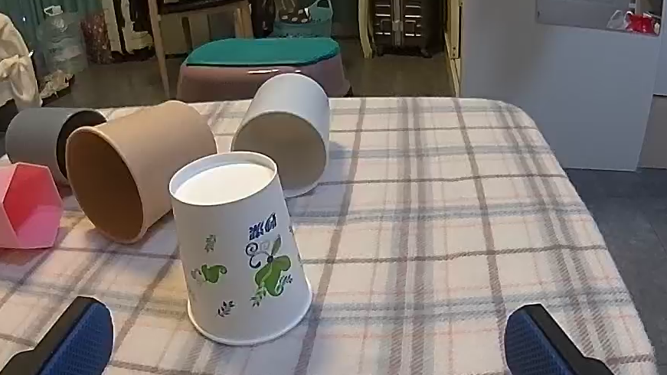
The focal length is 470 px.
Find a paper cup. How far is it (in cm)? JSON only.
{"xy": [249, 290], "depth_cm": 22.3}
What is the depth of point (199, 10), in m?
1.84
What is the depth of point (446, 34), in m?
2.35
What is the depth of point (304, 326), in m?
0.24
